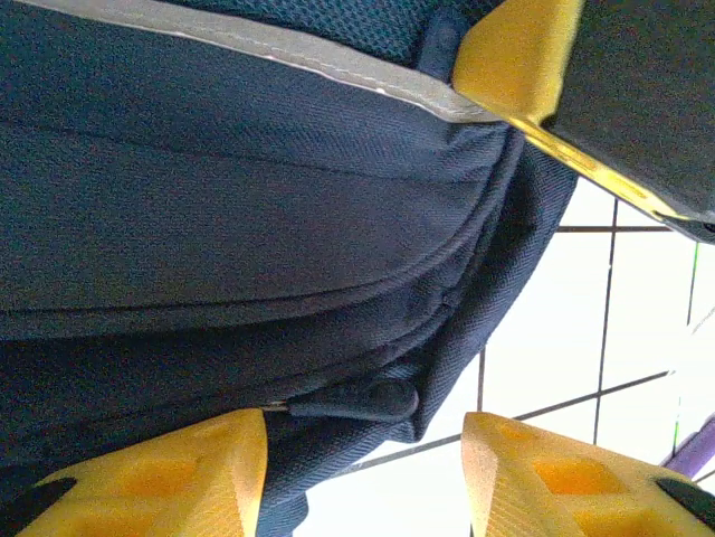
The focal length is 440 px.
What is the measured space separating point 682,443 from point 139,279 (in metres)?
0.395

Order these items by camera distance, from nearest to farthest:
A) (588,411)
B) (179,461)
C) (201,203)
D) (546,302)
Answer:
(179,461) → (201,203) → (546,302) → (588,411)

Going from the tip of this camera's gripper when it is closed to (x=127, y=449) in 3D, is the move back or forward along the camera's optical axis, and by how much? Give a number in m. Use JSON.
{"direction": "back", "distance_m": 0.022}

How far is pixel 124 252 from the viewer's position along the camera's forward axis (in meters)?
0.086

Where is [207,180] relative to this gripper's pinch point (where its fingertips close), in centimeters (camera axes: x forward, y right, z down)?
(0.0, -3.3, -5.3)

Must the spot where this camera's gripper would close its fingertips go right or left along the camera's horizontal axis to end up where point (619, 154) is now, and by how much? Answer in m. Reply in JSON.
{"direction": "right", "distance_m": 0.048}

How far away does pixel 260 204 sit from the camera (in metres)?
0.100

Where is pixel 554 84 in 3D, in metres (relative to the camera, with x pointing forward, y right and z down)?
(0.085, 0.039, -0.036)

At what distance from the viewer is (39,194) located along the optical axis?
79mm

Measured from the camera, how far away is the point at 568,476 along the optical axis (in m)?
0.073

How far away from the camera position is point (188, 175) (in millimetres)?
92

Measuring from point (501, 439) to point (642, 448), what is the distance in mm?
298

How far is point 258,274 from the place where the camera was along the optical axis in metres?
0.100

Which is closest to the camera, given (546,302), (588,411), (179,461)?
(179,461)

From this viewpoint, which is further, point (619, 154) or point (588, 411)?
point (588, 411)

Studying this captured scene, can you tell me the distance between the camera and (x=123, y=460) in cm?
6.9

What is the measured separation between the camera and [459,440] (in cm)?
21.3

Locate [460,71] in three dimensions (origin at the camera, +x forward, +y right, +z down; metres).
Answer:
(0.109, 0.026, -0.050)

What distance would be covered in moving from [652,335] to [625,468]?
0.271 meters

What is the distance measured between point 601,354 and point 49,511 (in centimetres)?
28.0

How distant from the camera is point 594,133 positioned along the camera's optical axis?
84 mm

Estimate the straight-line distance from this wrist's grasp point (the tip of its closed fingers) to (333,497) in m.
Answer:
0.107

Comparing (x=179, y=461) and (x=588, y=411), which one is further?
(x=588, y=411)

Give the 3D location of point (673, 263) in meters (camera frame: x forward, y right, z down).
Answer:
(0.291, 0.211, -0.005)

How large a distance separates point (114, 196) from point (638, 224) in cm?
28.3

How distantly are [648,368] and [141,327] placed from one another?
31.8 cm
